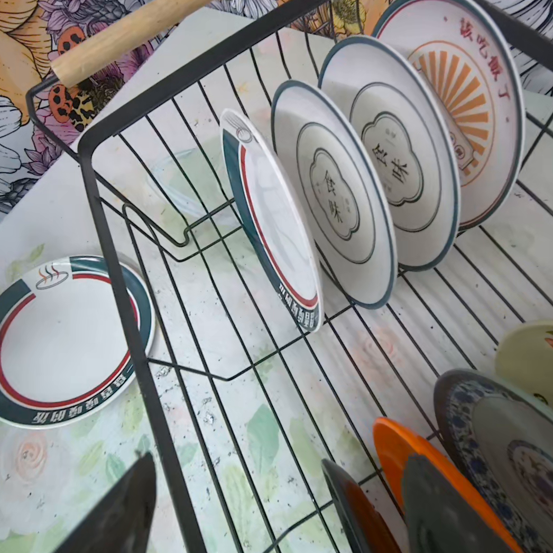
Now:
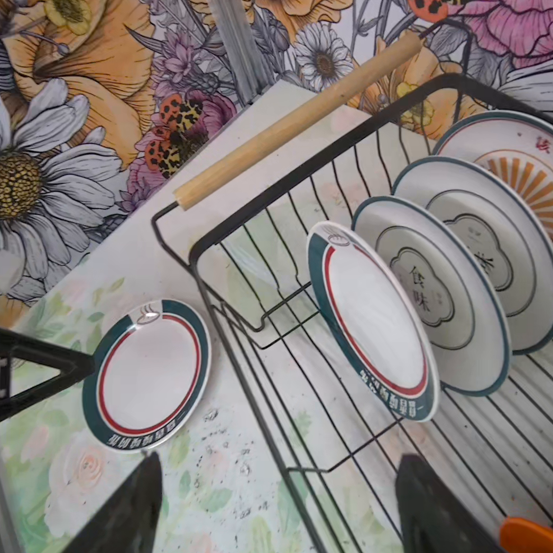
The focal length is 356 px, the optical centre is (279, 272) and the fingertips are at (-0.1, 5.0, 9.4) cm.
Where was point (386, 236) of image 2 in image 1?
[303, 135]
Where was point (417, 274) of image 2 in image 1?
[329, 179]
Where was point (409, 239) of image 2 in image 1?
[321, 138]
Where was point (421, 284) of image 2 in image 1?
[333, 191]
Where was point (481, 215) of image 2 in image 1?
[397, 112]
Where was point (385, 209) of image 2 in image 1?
[297, 99]
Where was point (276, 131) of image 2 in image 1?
out of view
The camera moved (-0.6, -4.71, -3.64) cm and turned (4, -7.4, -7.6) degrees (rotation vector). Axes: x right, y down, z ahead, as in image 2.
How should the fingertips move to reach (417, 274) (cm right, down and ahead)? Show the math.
Match in image 1: (329, 179)
Lens distortion: small, but non-square pixels can throw off triangulation
Depth ≈ 31.4 cm
Right of the camera = (x − centre x) × depth ÷ focal length = (417 − 279) × 31.4 ÷ 356 = 12.2 cm
Down from the camera = (y − centre y) × depth ÷ focal length = (274 − 272) × 31.4 ÷ 356 = 0.2 cm
Offset = (right, down, depth) − fingertips = (12.2, 0.2, 31.4) − (-0.1, 5.0, 9.4) = (12.3, -4.8, 22.0) cm
Between the fingers? no
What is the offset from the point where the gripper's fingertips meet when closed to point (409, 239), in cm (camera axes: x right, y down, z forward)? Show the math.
Match in image 1: (321, 138)
Lens distortion: small
Corrected for the turn = (321, 138) rotated by (-4, 7.4, 7.6) degrees = (383, 172)
Shift in y = 172 − 239 = -67 px
Pixels from centre = 172 − 272 = -100 px
Depth = (focal length × move down − pixels from centre × move ahead) ÷ shift = (356 × (-4.71) − (-100) × (-3.64)) ÷ (-67) = (-1676.76 − 364) ÷ (-67) = -2040.76 ÷ (-67) = 30.5 cm
Right of the camera ≈ 11.1 cm
Down from the camera ≈ -2.6 cm
Offset = (right, down, depth) − fingertips = (11.1, -2.6, 30.5) − (-0.1, 5.0, 9.4) = (11.2, -7.6, 21.1) cm
Between the fingers? no
